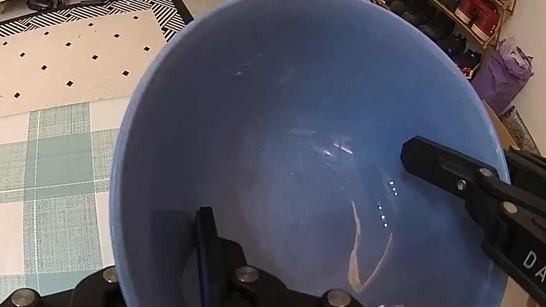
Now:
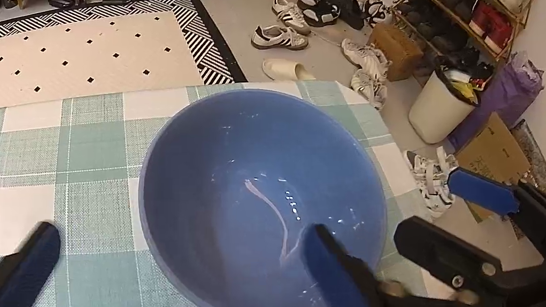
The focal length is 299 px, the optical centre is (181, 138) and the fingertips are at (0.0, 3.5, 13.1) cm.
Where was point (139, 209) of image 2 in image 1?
[109, 221]
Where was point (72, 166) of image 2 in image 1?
[39, 181]
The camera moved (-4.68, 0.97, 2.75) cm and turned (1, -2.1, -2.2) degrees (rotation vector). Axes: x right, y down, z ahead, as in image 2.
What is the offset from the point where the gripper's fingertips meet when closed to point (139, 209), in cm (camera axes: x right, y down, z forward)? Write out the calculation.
Same point in image 1: (109, 221)
Lens distortion: too large to triangulate
Depth ~ 23.1 cm
Right of the camera ~ -3.4 cm
Down from the camera ~ 5.7 cm
From the fingertips = (right, down, depth) - fingertips = (-3.4, 5.7, 23.1) - (0.0, 3.5, 13.1) = (-3.4, 2.2, 10.0) cm
Would the fingertips close on that exact spot? no
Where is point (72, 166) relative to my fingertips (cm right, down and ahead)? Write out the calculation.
Same point in image 1: (39, 181)
Lens distortion: too large to triangulate
Depth ~ 34.4 cm
Right of the camera ~ -13.3 cm
Down from the camera ~ 3.4 cm
From the fingertips = (right, down, depth) - fingertips = (-13.3, 3.4, 34.4) - (0.0, 3.5, 13.1) = (-13.3, -0.1, 21.3) cm
Would the fingertips close on that exact spot? no
